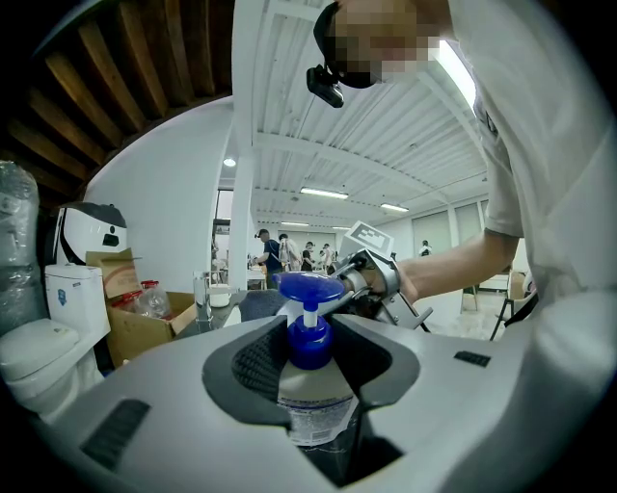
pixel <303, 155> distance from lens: 95.2in
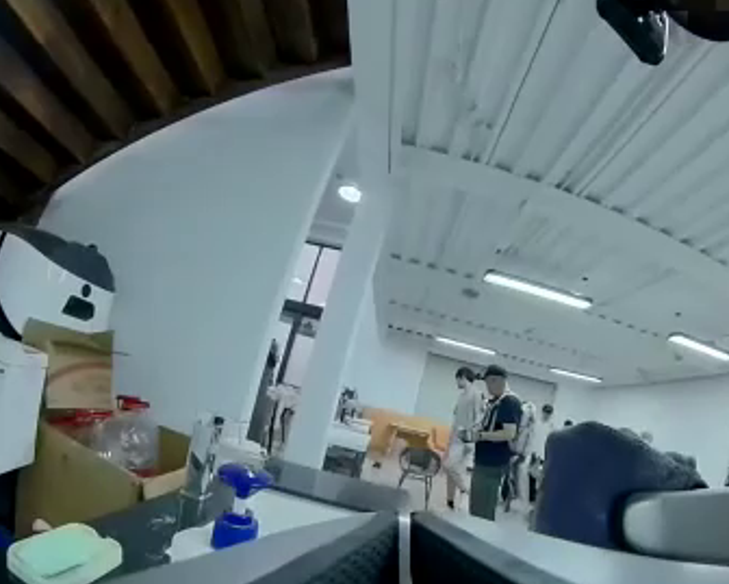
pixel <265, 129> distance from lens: 67.5in
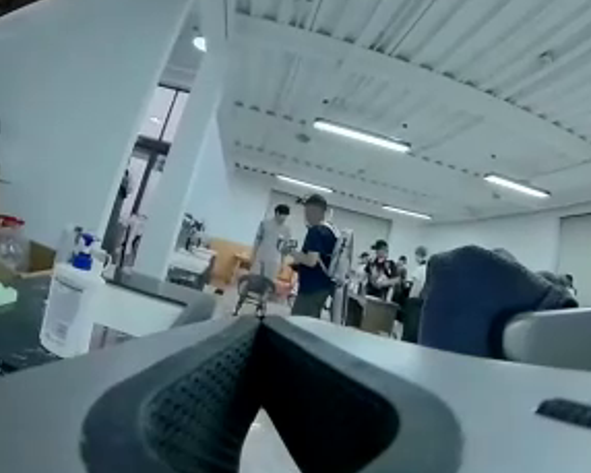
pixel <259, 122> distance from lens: 166.6in
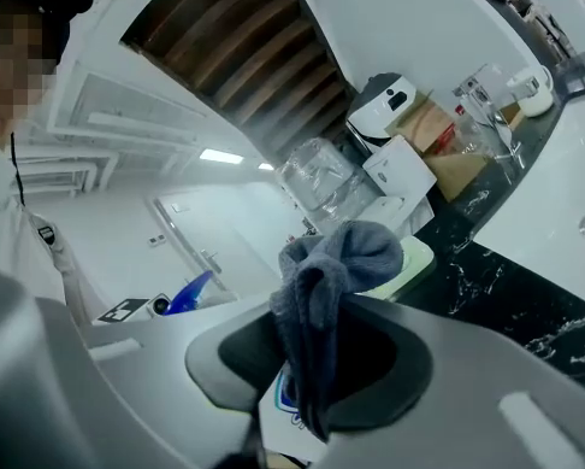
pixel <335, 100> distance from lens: 72.7in
